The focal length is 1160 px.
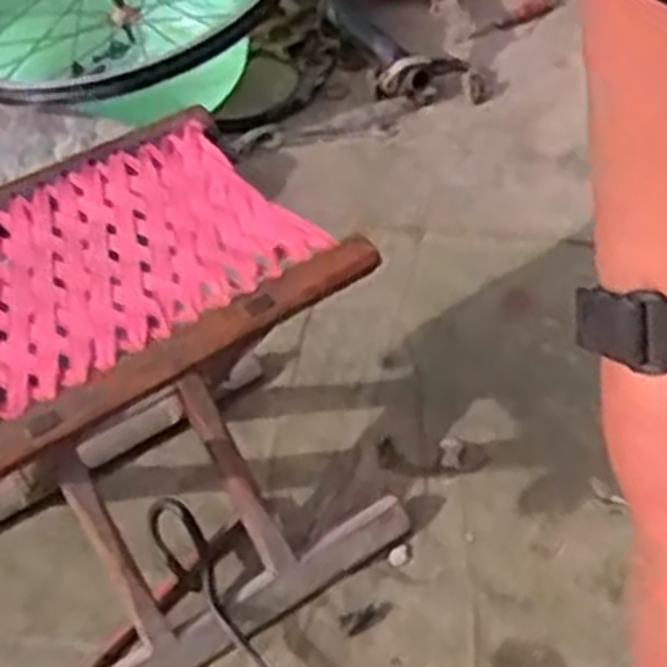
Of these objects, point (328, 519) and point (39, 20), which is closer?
point (328, 519)

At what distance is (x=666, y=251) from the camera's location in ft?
1.188

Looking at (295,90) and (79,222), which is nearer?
(79,222)

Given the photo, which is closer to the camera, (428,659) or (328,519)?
(428,659)

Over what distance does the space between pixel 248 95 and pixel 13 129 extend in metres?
0.275

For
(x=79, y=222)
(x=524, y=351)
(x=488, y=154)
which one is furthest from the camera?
(x=488, y=154)

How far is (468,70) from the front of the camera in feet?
4.504

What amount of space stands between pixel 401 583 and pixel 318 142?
0.604m

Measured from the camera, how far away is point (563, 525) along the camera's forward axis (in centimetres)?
91.2

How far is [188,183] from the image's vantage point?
83.1cm

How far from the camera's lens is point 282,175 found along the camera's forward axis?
1.294 metres

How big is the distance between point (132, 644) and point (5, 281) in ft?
0.978

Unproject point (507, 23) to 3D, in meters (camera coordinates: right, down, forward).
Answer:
(0.216, -0.381, 1.433)

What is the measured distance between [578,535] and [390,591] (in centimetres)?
15.3

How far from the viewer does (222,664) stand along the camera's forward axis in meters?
0.865

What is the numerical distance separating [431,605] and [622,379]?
0.530 meters

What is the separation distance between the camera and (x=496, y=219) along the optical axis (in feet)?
3.977

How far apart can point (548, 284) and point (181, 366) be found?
19.96 inches

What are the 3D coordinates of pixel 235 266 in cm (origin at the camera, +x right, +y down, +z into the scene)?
(-6.3, -4.3, 75.8)

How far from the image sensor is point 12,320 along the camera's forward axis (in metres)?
0.745

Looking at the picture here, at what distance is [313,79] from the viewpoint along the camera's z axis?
1.414 meters

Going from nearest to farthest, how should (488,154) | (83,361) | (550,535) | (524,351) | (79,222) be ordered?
(83,361), (79,222), (550,535), (524,351), (488,154)

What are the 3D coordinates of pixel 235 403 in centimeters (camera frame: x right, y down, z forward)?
(-8.9, 6.5, 107.8)
